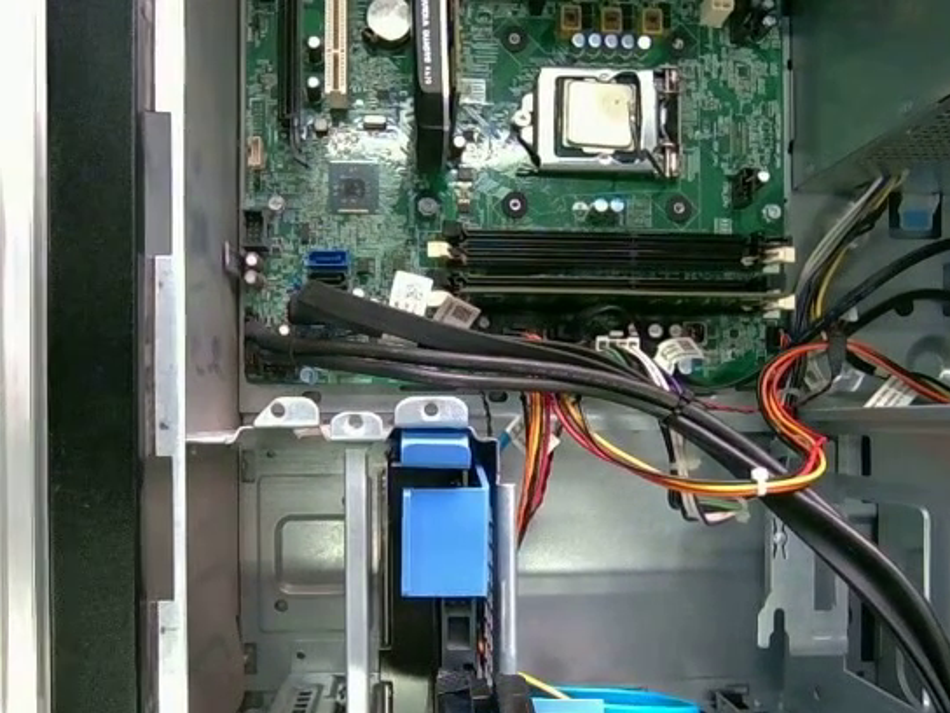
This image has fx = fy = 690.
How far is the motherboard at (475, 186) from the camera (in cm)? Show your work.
Actual size ≈ 24.4 cm
Edge pixels: (245, 186), (783, 186)
Size in the image = 783 - 245 = 538 px
Distance from the camera = focal length × actual size / size in the image = 690 × 24.4 / 538 = 31.3 cm
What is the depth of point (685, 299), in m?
0.288
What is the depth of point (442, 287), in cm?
29.8
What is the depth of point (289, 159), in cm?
30.4
